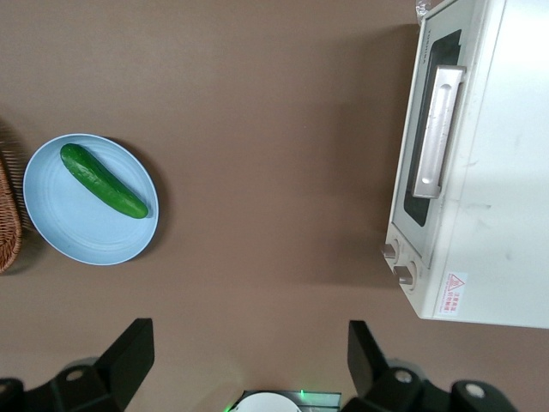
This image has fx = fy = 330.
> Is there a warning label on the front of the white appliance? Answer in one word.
Yes
> How much distance separates the camera from the cucumber at pixel (103, 180)? I need it in millimeters. Roughly is fine. Format: JSON
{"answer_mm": 514}
> Say the depth of the plate at pixel (60, 232). I need it in millimeters. Roughly is fine. Format: JSON
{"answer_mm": 568}
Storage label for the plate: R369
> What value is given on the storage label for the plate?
R369
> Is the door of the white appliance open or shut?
The appliance door is shut.
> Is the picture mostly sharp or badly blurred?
Mostly sharp
